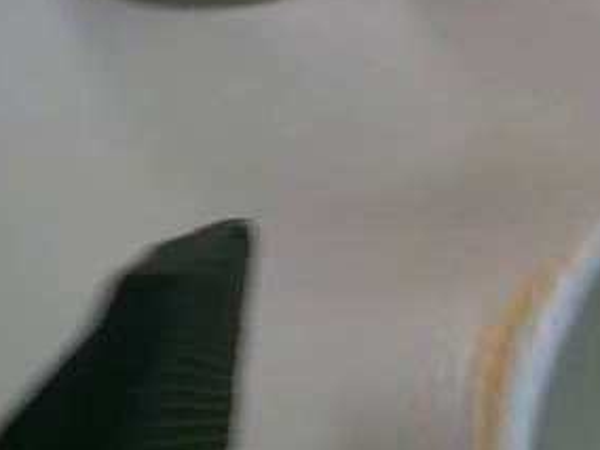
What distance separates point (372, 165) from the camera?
~164 mm.
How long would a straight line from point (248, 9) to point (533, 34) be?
~59 mm.
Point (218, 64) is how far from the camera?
~168 mm.
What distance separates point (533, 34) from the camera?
~167 mm.
